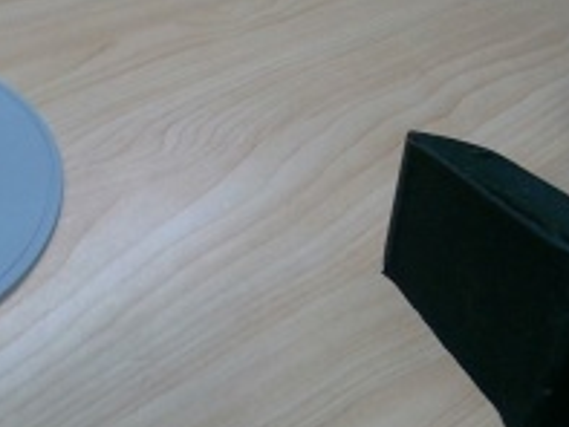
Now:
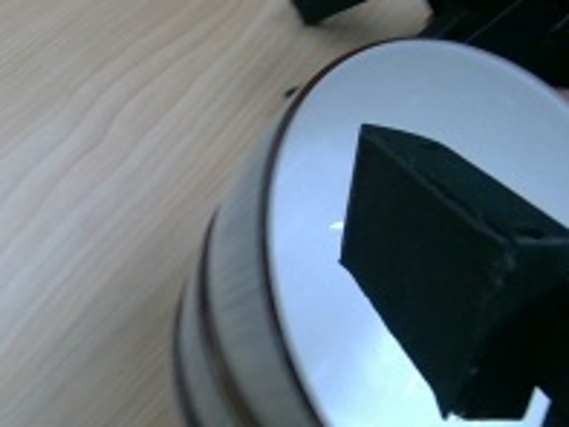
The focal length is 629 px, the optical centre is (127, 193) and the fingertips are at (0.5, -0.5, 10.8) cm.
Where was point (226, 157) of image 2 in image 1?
[563, 156]
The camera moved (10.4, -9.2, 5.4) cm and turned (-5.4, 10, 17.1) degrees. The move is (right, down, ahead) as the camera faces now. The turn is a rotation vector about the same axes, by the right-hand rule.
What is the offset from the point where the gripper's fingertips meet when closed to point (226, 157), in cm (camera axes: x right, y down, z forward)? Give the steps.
Match in image 1: (563, 156)
Lens distortion: small
Corrected for the turn = (563, 156) rotated by (5.4, -10, -17.1) degrees = (389, 1)
Parallax in x = 389 - 226 = 163 px
Pixels from centre = 389 - 127 = 262 px
Depth = (focal length * move right - pixels from centre * move ahead) / parallax = (629 * 10.4 - 262 * 5.4) / 163 = (6541.6 - 1414.8) / 163 = 5126.8 / 163 = 31.5 cm
Right of the camera = (x - centre x) * depth / focal length = (226 - 127) * 31.5 / 629 = 5.0 cm
Down from the camera = (y - centre y) * depth / focal length = (157 - 193) * 31.5 / 629 = -1.8 cm
Offset = (right, down, depth) - fingertips = (5.0, -1.8, 31.5) - (0.5, -0.5, 10.8) = (4.5, -1.3, 20.7) cm
If I closed now, would that point be between the fingertips? no
